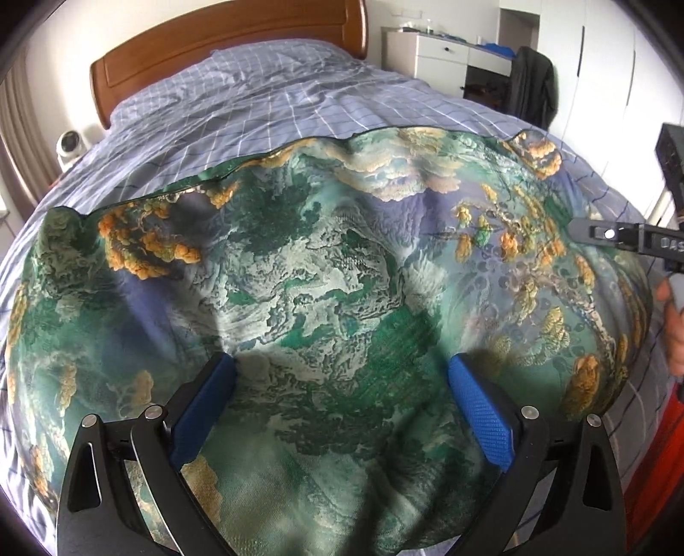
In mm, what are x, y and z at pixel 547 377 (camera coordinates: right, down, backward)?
(99, 45, -91)

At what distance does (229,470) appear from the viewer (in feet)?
0.243

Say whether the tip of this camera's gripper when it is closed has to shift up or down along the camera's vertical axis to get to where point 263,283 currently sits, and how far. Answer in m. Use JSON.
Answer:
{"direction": "up", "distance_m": 0.034}

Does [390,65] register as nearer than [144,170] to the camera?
No

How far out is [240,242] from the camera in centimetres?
13.6

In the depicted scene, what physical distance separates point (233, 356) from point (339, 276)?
61mm

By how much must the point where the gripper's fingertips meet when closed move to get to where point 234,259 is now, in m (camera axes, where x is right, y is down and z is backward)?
(-0.056, -0.047, -0.001)

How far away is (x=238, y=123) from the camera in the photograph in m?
0.415

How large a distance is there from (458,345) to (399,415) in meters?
0.041

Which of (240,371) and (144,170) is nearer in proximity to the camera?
(240,371)

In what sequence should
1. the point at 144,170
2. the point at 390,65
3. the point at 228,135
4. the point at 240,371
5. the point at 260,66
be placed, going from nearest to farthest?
the point at 240,371 < the point at 144,170 < the point at 228,135 < the point at 260,66 < the point at 390,65

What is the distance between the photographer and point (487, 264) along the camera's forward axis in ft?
0.404

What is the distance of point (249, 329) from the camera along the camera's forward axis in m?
0.114

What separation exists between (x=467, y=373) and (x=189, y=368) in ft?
0.388

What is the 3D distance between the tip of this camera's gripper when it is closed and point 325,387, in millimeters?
32

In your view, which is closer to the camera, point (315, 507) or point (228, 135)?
point (315, 507)

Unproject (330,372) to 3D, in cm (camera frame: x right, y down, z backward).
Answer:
(-0.4, 3.6, -10.3)

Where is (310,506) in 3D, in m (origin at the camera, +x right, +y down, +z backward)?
(-0.010, 0.079, -0.068)

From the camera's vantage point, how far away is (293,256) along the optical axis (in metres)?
0.129

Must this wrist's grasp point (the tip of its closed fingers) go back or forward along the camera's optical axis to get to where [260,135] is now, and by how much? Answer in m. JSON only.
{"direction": "forward", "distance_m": 0.233}

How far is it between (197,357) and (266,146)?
0.328 m

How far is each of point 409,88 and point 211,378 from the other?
0.769 m

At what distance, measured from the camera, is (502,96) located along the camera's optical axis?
49.40 inches

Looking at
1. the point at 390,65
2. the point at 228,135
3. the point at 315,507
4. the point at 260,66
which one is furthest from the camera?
the point at 390,65

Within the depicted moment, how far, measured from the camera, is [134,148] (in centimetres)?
43.2

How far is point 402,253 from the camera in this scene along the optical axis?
0.130 meters

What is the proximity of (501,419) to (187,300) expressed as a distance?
0.143 m
